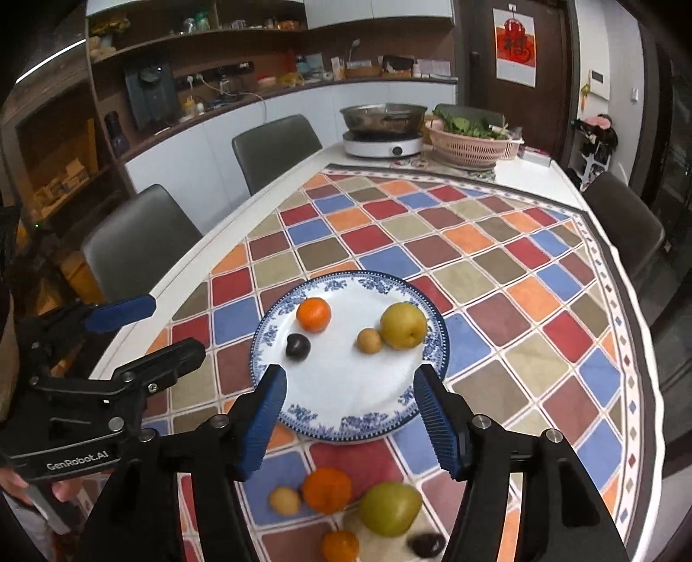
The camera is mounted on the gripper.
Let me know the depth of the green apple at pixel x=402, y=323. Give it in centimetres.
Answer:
Estimated at 25.7 cm.
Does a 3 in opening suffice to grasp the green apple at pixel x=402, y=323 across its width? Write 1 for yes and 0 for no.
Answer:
1
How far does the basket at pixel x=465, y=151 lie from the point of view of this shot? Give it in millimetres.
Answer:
That's 548 mm.
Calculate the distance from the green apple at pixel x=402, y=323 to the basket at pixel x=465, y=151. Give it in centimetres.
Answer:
Roughly 54.1 cm.
